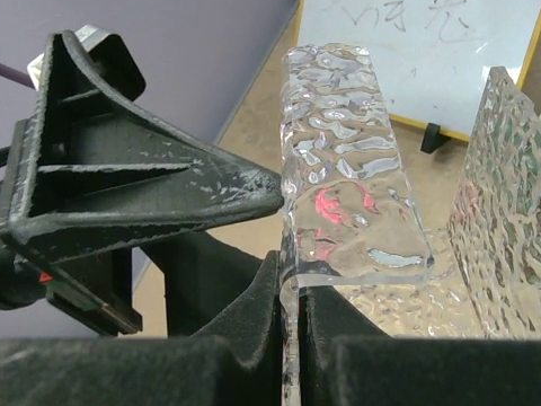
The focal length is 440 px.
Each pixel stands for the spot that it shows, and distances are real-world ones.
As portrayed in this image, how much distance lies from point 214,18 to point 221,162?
1.954 feet

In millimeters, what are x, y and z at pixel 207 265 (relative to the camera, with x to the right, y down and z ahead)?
(-33, 33, 235)

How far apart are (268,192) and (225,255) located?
10.2 cm

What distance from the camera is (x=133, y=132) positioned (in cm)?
16.8

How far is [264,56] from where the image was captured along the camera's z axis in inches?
28.40

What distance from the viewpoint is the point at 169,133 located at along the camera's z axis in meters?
0.164

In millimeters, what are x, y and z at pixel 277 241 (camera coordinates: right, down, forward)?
(9, 48, 546)

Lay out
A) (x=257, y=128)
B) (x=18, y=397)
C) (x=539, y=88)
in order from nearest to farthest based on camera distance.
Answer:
(x=18, y=397), (x=539, y=88), (x=257, y=128)

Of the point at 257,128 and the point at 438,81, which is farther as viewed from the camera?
the point at 257,128

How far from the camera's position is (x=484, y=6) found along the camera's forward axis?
41.0cm

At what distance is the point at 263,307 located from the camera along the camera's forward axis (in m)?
0.095

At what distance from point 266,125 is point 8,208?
0.521 metres

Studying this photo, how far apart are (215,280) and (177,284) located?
0.069 feet

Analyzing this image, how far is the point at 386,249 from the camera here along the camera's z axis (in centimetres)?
10.3

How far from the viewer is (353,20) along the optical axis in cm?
51.8

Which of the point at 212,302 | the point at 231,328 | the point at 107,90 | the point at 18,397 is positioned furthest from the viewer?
the point at 212,302

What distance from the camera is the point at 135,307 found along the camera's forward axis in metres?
0.640

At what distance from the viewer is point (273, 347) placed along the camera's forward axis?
71 millimetres

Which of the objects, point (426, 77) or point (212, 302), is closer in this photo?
point (212, 302)

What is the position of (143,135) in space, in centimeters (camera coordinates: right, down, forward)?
(-4.7, -2.5, 16.6)

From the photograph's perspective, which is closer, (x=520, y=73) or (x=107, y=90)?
(x=107, y=90)

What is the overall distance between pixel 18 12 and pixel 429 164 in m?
0.483
